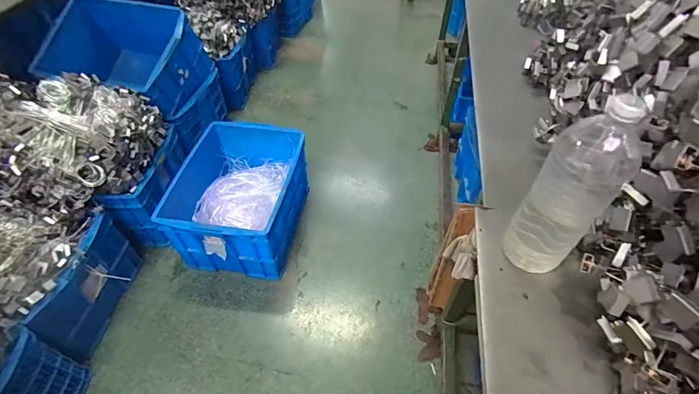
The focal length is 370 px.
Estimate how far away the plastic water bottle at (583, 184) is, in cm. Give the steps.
Edges: (643, 100), (508, 260)
Actual size ≈ 30.8 cm
Size in pixels = √((643 - 508)² + (260 - 100)²) = 209 px
Distance = focal length · actual size / size in pixels = 370 · 30.8 / 209 = 54.5 cm
